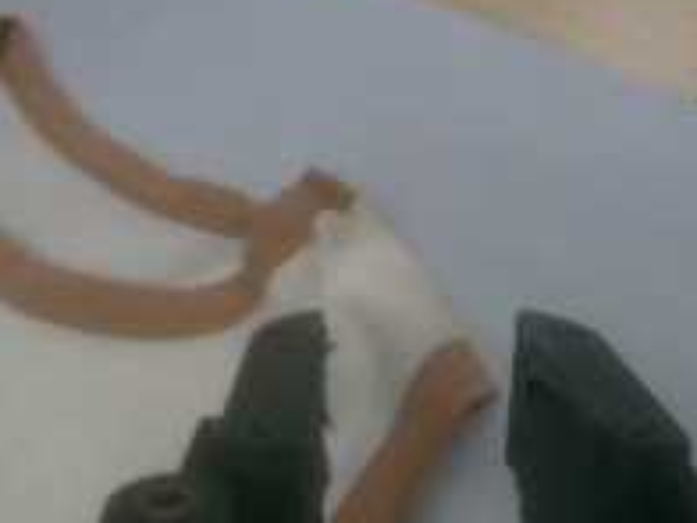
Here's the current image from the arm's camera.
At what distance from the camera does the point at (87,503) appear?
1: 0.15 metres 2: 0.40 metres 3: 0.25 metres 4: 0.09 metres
1
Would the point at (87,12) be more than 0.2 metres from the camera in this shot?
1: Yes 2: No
1
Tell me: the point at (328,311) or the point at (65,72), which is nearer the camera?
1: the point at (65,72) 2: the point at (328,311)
2
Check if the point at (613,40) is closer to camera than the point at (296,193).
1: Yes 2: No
2
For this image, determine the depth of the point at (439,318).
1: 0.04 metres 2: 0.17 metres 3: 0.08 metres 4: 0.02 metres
2
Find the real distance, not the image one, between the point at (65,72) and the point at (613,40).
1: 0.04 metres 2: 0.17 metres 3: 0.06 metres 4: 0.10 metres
2
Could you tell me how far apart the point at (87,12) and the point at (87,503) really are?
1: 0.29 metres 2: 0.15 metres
2
